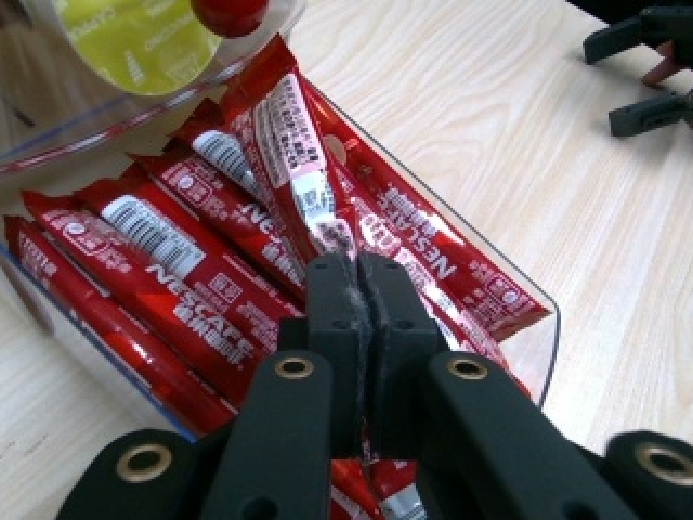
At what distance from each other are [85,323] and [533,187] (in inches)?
10.82

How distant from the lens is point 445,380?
2.75 inches

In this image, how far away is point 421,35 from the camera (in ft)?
1.24

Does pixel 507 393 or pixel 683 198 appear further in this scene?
pixel 683 198

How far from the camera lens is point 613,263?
29.2cm

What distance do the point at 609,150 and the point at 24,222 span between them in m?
0.37

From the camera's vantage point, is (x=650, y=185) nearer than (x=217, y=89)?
No

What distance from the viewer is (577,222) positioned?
30.4 cm

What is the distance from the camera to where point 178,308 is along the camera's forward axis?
0.420ft

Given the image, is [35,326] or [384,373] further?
[35,326]

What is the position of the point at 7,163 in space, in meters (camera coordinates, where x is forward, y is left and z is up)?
(0.103, 0.079, 0.022)

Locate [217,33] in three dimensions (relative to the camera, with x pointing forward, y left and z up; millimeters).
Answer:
(102, 29, 50)

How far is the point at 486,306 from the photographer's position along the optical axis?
0.593 feet

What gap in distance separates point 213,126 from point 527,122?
0.867 feet

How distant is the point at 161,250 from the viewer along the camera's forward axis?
0.14 meters

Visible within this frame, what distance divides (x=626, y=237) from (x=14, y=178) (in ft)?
1.07

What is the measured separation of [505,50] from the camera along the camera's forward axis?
1.310ft

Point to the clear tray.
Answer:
[544, 326]

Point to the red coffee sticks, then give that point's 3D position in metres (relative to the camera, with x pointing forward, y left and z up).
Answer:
(208, 278), at (0.145, 0.043, -0.006)

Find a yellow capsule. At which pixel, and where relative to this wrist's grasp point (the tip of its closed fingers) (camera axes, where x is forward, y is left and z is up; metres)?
(135,37), offset (-0.007, 0.051, 0.060)
